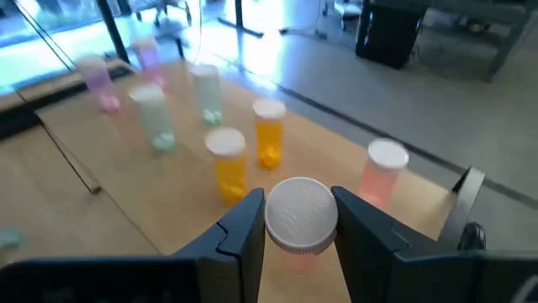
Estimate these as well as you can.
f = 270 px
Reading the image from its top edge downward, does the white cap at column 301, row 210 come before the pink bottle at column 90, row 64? no
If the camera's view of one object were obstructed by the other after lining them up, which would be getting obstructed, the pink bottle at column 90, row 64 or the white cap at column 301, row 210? the pink bottle
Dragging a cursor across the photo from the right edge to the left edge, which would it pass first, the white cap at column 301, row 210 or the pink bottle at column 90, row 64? the white cap
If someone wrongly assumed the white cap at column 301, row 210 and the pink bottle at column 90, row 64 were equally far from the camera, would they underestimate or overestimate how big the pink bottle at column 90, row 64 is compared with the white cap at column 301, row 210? underestimate
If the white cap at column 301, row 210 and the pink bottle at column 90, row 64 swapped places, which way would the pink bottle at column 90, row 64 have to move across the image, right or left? right
